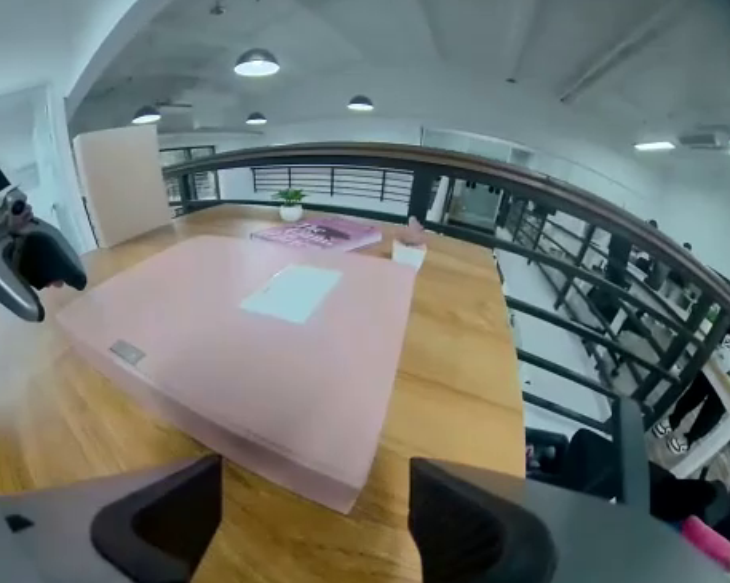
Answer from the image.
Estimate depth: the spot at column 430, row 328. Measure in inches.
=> The spot at column 430, row 328 sits 10.6 inches from the camera.
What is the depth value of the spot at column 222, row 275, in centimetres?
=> The spot at column 222, row 275 appears at a camera distance of 14.9 centimetres.
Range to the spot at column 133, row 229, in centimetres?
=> The distance from the camera to the spot at column 133, row 229 is 51.0 centimetres.
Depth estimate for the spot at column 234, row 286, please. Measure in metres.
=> From the viewpoint of this photo, the spot at column 234, row 286 is 0.139 metres away.
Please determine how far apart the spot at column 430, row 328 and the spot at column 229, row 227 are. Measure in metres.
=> The spot at column 430, row 328 and the spot at column 229, row 227 are 0.575 metres apart.
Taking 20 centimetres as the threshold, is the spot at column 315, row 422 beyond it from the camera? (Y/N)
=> N
